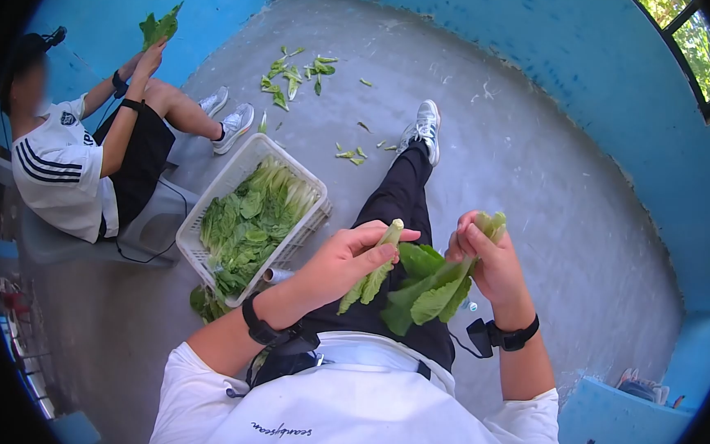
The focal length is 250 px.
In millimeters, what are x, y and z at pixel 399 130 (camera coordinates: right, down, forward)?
(209, -433, 1135)

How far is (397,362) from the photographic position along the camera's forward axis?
39.3 centimetres

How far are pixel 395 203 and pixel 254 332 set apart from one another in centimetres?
51.0

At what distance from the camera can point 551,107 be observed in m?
1.211

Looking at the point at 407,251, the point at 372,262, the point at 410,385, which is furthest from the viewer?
the point at 407,251

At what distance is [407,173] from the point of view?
833 millimetres

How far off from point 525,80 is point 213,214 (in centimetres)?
192.6

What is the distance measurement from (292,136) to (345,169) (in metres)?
0.311

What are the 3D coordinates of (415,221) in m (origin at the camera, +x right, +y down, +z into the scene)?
(0.184, -0.002, 0.756)

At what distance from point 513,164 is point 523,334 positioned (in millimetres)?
1146

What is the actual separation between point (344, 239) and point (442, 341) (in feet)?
1.248

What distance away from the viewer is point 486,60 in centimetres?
121.1

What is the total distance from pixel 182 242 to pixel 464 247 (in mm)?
921

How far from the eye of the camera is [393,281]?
1.966ft

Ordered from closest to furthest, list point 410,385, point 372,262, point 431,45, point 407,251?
point 372,262 < point 410,385 < point 407,251 < point 431,45

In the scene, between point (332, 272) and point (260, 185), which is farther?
point (260, 185)

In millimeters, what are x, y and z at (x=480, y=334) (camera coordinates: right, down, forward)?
(184, 171, 317)

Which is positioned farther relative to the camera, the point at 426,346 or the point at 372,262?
the point at 426,346

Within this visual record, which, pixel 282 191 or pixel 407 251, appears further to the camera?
pixel 282 191

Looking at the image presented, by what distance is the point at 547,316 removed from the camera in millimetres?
1007

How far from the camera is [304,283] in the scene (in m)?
0.267

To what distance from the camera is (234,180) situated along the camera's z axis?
2.889ft

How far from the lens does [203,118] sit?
77.6 cm
